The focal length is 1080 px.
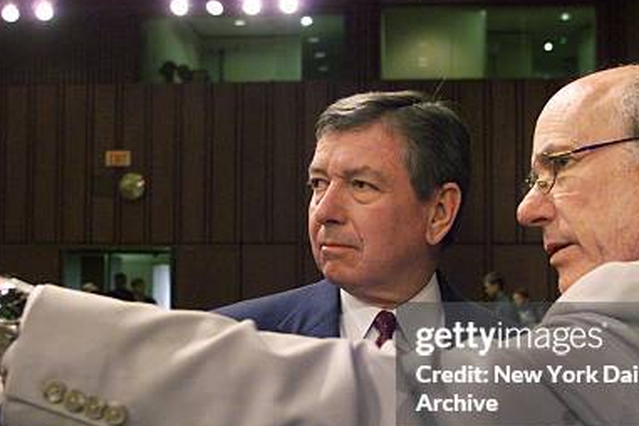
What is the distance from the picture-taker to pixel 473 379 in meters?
0.82

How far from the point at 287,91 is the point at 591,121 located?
34.5ft

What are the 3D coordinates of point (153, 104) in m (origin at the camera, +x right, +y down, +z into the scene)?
(-1.80, -1.17, 11.67)

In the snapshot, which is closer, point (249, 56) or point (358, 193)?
point (358, 193)

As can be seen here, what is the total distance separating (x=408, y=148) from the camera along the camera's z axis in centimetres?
190

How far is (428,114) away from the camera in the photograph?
1.94m

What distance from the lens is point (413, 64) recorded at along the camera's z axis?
11628mm

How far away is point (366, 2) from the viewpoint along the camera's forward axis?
1176 cm

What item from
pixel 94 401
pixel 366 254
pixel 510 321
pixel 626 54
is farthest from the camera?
pixel 626 54

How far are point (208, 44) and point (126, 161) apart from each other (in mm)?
2090

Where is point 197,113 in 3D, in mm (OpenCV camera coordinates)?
(-1315, -1070, 11582)

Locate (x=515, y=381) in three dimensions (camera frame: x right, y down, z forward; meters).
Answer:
(0.15, 0.13, 0.82)

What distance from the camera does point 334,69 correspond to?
12.0 metres

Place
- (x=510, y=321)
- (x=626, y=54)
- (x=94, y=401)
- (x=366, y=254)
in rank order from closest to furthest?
1. (x=94, y=401)
2. (x=510, y=321)
3. (x=366, y=254)
4. (x=626, y=54)

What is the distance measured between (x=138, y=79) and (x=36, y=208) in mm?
1890

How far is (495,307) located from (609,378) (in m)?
0.35

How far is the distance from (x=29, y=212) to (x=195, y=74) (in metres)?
2.36

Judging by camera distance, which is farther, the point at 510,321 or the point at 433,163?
the point at 433,163

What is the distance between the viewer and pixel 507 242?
1099cm

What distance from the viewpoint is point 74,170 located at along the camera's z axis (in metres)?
11.6

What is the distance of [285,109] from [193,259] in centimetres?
187

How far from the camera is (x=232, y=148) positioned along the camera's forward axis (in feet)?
37.7

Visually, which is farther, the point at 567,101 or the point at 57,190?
the point at 57,190
